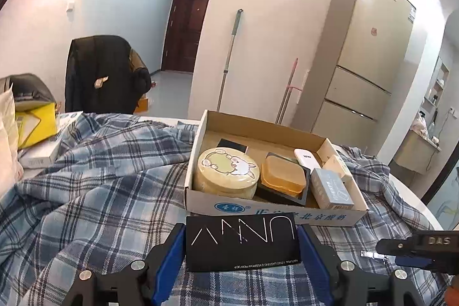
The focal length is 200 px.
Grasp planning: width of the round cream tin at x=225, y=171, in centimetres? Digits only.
6.6
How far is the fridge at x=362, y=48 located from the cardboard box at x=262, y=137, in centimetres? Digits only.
116.4
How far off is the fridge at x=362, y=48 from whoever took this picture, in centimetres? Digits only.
88.0
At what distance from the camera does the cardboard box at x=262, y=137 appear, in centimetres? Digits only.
35.5
